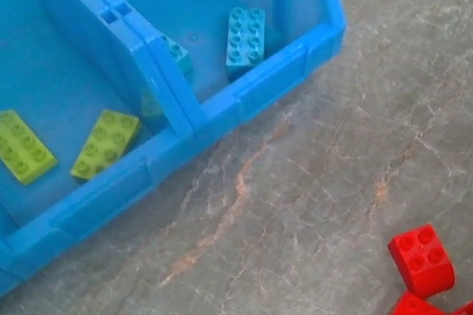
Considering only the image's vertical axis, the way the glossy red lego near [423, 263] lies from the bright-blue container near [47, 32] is down.
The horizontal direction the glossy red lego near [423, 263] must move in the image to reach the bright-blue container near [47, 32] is left.
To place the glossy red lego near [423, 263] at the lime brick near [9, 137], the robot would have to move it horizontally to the left in the image.
